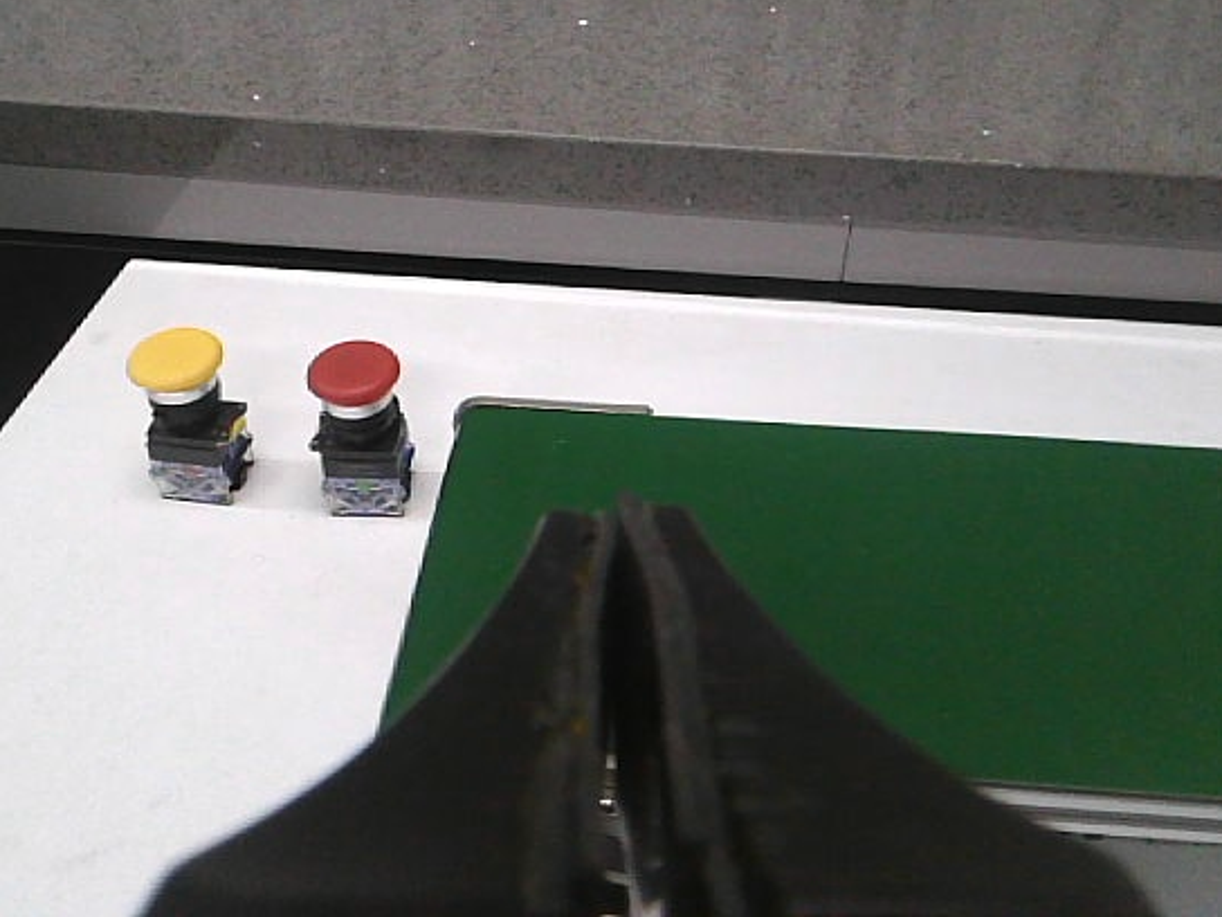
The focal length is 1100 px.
Question: Which way should the wrist camera pan, left or right, to bring the yellow button located at column 174, row 360 to the middle of the image?
Answer: left

Question: Measured horizontally, which side edge of the photo is a shorter distance from the red button located at column 353, row 376: right or left?
Answer: left

